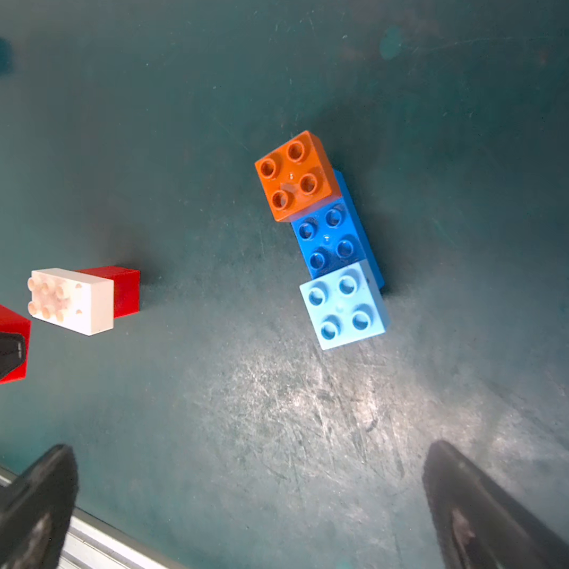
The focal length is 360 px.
Operator: Could you work out how far sideways the hand needs to shift to line up with the orange brick at (x=296, y=175)?
Robot: Relative to the jaws, the side-to-side position of the orange brick at (x=296, y=175) is 0.028 meters right.
Operator: If the hand keeps moving straight where it points, how far until the fingertips are level with the blue brick at (x=329, y=238)?
Robot: Only counting the approach direction, the blue brick at (x=329, y=238) is forward of the fingertip plane by 0.114 meters.
Operator: Is the light-blue brick at (x=342, y=303) less than 0.2 meters from where the fingers end?
Robot: Yep
Operator: How far is the blue brick at (x=329, y=238) displaced sideways from the gripper fingers?
Robot: The lateral offset of the blue brick at (x=329, y=238) from the gripper fingertips is 0.048 meters right.
Operator: wrist view, how much up or down to line the jaws with the orange brick at (x=296, y=175)?
Robot: From the hand camera's perspective, the orange brick at (x=296, y=175) is offset from the gripper centerline by 0.046 meters up.
Operator: How deep is the orange brick at (x=296, y=175) relative to the fingertips, in the gripper's pointing direction?
Robot: For the fingertips to be even with the orange brick at (x=296, y=175), the arm must advance 0.115 meters.
